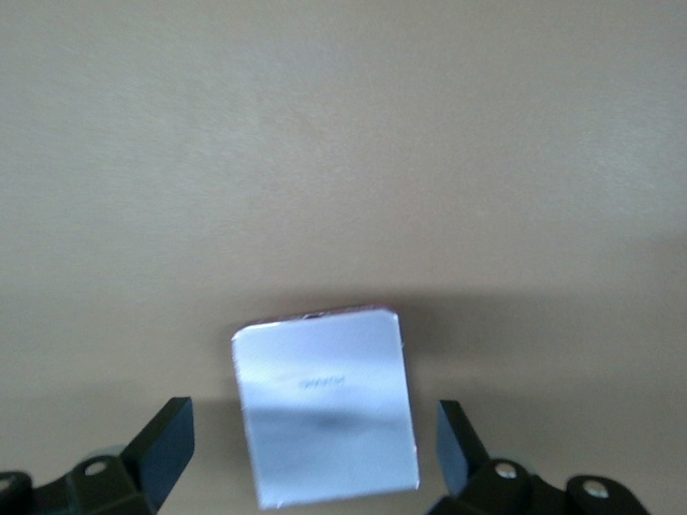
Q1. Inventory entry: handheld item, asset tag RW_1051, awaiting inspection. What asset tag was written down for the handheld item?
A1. The asset tag is RW_1051.

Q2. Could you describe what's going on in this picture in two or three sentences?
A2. A pale, flat slab with rounded corners, which looks like a phone, lies on a plain beige surface. Two black gripper fingers come in from the bottom on either side of it. The rest of the surface is bare, with soft shadows near the slab.

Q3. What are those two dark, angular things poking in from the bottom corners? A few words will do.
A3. The gripper's fingers

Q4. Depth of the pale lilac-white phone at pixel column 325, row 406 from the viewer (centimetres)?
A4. 18.0

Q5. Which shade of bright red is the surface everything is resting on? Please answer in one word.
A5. Beige

